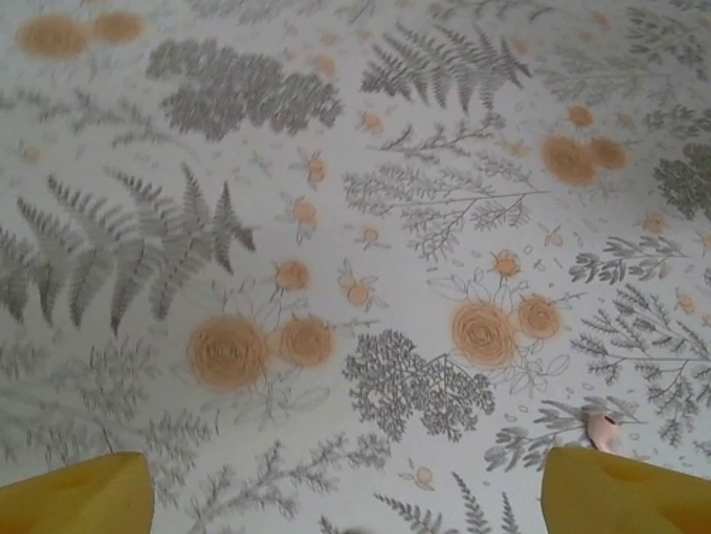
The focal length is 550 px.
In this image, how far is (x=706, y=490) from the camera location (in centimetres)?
7.2

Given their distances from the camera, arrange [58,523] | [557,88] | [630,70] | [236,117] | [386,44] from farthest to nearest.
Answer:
1. [630,70]
2. [557,88]
3. [386,44]
4. [236,117]
5. [58,523]

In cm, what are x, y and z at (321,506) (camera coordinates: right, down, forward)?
(-1.6, 11.2, 25.7)

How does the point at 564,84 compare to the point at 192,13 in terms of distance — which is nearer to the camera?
the point at 192,13

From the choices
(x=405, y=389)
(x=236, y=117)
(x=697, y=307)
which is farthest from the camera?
(x=697, y=307)

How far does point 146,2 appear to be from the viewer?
1.261ft

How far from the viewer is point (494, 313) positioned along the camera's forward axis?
336 millimetres

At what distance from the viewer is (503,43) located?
0.47 metres

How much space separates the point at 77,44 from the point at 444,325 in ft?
0.96

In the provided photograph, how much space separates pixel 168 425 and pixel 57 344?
67 millimetres

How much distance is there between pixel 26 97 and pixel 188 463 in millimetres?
236

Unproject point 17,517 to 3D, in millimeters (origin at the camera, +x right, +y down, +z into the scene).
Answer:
(-43, 32, 68)

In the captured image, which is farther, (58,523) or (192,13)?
(192,13)

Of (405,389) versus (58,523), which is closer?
(58,523)

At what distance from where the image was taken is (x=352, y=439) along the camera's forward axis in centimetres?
27.6

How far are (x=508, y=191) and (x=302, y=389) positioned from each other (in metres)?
0.21

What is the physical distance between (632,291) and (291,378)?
0.24 metres

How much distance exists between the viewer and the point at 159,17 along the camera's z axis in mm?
380

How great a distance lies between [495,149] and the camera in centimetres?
40.5

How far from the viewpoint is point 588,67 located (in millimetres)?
487

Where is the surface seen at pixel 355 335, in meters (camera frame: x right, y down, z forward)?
(0.000, 0.038, 0.304)

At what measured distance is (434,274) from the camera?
338 mm

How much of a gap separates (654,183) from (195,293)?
14.07 inches
